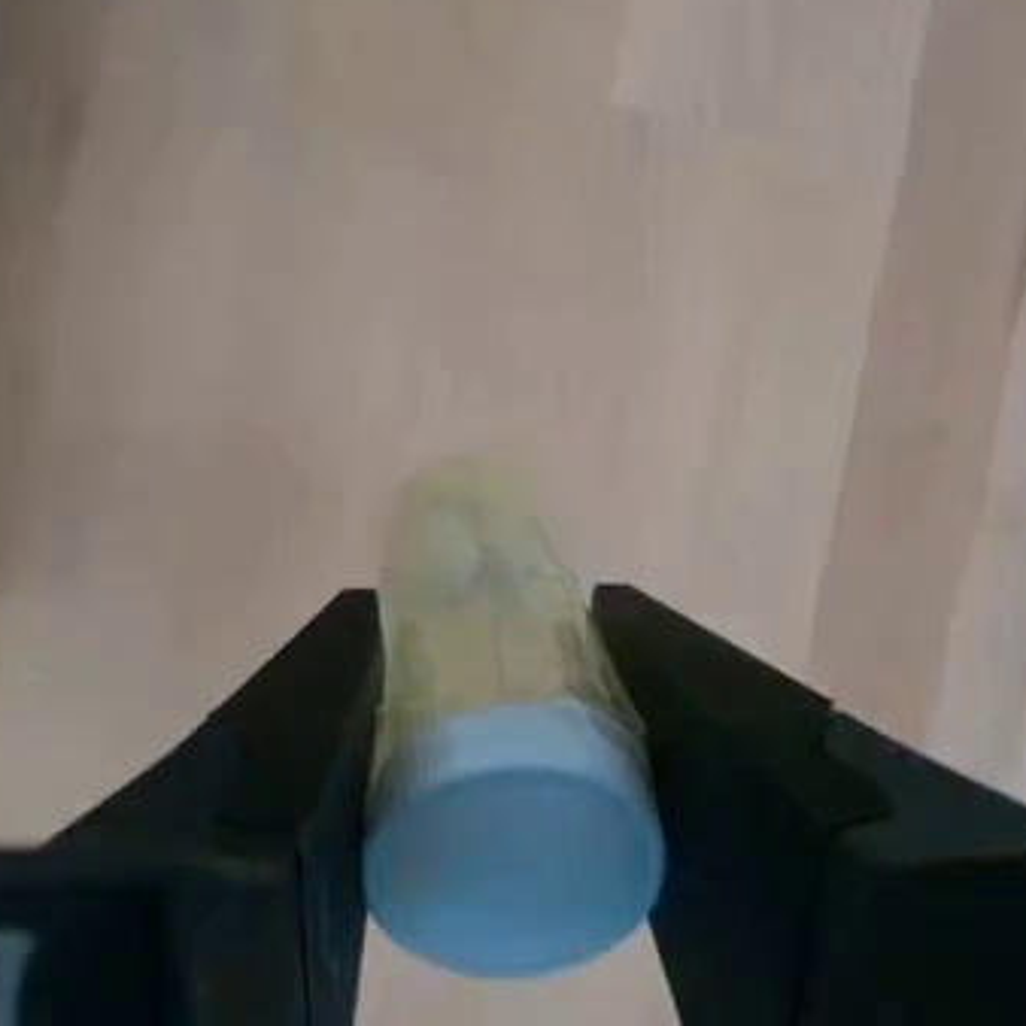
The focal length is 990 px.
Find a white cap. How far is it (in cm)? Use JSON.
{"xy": [517, 827], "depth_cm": 7.8}
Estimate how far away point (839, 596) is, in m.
0.30
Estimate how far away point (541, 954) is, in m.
0.08
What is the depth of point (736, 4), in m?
0.29
